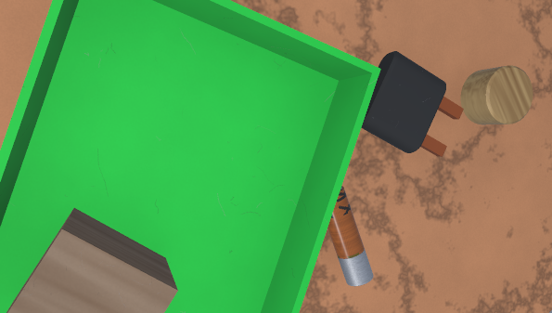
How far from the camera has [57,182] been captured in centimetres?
19.7

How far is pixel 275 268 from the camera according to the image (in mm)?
231

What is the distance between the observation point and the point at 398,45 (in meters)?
0.250

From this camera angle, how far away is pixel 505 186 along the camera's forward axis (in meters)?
0.278

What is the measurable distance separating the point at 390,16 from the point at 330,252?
4.96 inches

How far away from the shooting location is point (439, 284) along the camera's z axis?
26.7 centimetres

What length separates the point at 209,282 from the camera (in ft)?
0.725

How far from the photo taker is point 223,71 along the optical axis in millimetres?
218

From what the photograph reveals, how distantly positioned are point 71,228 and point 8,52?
8.3 centimetres

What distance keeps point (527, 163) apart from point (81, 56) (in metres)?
0.250

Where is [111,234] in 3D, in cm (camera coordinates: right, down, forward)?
(-6.9, 3.3, 19.3)

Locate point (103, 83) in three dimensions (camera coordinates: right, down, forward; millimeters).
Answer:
(-75, -32, 201)

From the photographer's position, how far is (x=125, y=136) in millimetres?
205
